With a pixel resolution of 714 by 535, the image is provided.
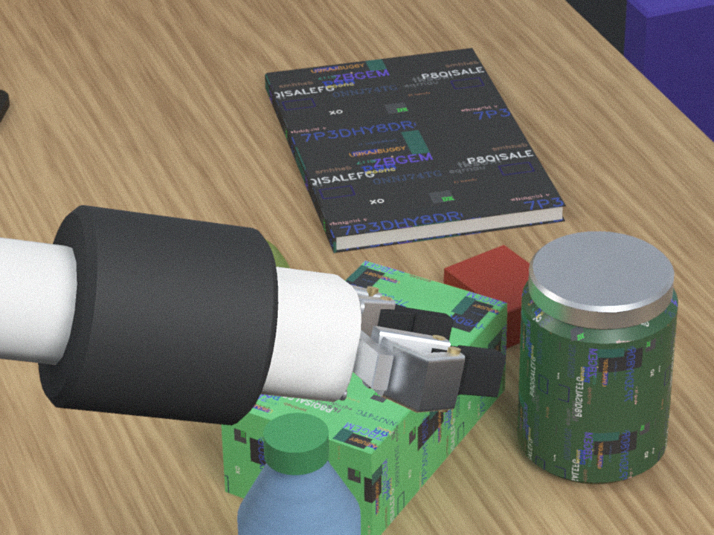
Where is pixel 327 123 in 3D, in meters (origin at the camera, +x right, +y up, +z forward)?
(-0.020, 0.100, 1.562)

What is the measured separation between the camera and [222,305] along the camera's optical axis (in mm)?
752

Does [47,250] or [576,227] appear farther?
[576,227]

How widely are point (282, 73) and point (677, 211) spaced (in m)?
0.317

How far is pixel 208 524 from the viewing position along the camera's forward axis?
1.222 m

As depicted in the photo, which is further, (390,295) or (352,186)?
(352,186)

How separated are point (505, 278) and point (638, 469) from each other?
17.9cm

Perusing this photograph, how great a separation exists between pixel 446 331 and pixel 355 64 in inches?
32.03

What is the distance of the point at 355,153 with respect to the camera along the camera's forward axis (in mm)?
1528

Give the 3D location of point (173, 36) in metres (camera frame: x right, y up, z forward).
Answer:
(-0.139, 0.175, 1.702)

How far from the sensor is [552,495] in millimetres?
1238

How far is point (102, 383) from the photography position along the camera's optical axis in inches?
29.44

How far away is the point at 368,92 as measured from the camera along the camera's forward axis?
159.9 cm

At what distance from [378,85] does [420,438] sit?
1.459ft

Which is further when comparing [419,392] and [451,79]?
[451,79]

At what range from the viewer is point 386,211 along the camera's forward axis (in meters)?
1.465

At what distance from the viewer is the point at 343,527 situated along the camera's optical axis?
1.038 metres
